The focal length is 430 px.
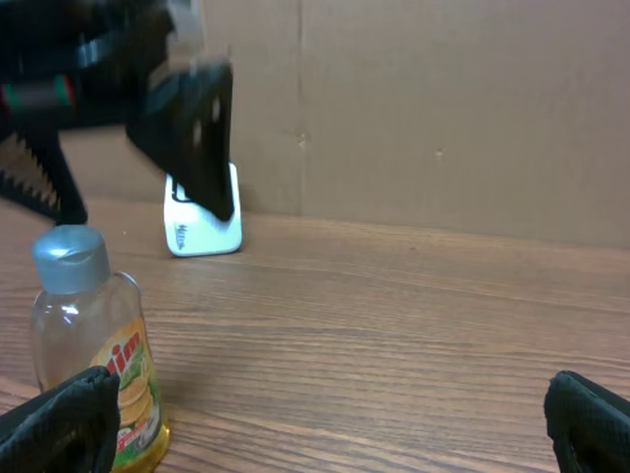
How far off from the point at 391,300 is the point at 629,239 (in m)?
0.375

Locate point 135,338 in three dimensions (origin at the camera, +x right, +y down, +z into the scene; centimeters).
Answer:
(-10.0, 5.7, 24.5)

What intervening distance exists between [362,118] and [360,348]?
32.7 centimetres

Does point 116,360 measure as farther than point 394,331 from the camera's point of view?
No

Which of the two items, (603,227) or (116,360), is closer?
(116,360)

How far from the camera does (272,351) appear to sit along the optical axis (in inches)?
15.01

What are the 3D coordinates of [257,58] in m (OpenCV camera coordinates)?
(-0.076, -0.240, 0.577)

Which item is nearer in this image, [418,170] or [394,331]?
[394,331]

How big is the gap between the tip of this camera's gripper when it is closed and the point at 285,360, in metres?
0.287

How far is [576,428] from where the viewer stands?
80 mm

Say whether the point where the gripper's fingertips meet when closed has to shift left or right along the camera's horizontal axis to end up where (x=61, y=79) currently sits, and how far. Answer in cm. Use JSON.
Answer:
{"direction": "left", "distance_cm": 9.7}

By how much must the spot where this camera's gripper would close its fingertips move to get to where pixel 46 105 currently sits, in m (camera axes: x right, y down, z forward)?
(-0.105, -0.083, 0.068)

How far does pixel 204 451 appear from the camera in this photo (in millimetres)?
292

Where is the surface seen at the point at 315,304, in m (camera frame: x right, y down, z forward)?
(0.002, 0.070, 0.446)

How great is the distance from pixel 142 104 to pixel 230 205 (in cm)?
7.4

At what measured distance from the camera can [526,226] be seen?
0.586 m

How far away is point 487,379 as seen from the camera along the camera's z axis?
1.143ft

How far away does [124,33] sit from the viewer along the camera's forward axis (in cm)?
15.9

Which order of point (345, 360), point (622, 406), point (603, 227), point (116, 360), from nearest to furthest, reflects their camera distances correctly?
point (622, 406)
point (116, 360)
point (345, 360)
point (603, 227)

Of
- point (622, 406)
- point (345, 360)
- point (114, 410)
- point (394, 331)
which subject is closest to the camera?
point (622, 406)

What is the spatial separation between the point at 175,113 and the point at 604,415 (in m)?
0.158

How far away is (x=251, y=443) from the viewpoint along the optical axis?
29.7 cm

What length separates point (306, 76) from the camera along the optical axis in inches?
22.55

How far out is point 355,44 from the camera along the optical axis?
541 millimetres

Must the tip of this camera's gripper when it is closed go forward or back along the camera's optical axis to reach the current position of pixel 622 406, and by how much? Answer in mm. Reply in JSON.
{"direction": "back", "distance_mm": 24}

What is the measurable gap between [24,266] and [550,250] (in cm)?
66.1

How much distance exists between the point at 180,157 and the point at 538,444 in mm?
301
